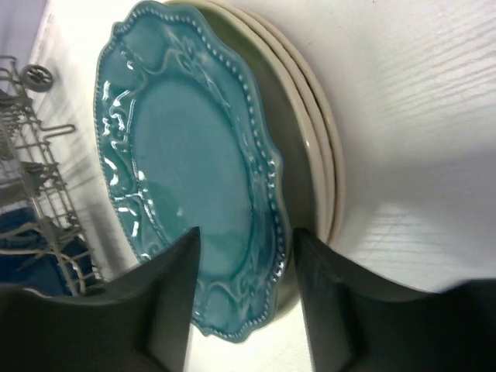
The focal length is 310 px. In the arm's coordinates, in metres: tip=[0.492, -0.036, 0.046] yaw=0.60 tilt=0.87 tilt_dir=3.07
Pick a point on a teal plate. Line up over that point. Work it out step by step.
Teal plate: pixel (190, 158)
Where the gripper would land: (251, 233)
Error right in the image ≈ -0.058 m
Error up in the image ≈ 0.026 m
Image right, in the arm's axes = (cos(yaw), sin(yaw)) = (cos(0.60), sin(0.60)) = (0.825, 0.565)
Image up, in the arm's axes = (-sin(yaw), cos(yaw)) = (-0.565, 0.825)
Move = error right · image right + error up · image up = -0.058 · (0.825, 0.565) + 0.026 · (-0.565, 0.825) = (-0.063, -0.011) m
New position = tip + move = (0.492, -0.036) + (-0.063, -0.011) = (0.429, -0.047) m
Length of the move = √((-0.063)² + (-0.011)²) = 0.064 m
Lined up before moving (within 0.02 m)? 0.064 ≥ 0.02, so no
